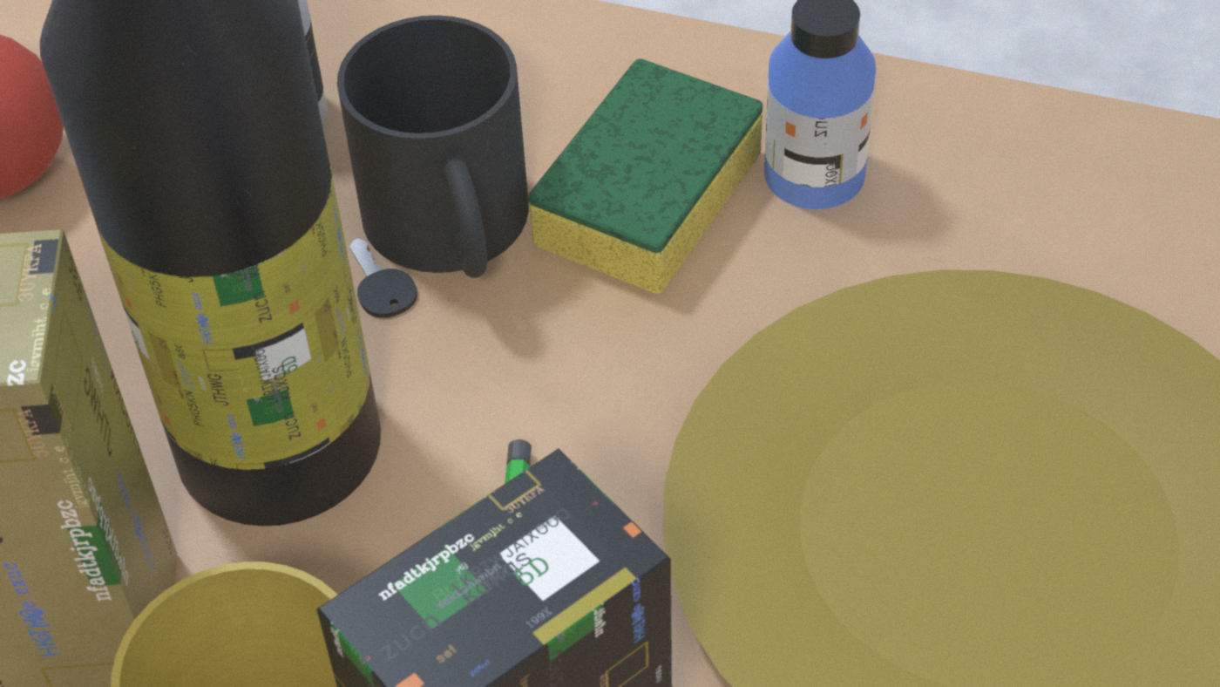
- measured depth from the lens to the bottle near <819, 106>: 878 mm
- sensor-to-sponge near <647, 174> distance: 899 mm
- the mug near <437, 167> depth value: 858 mm
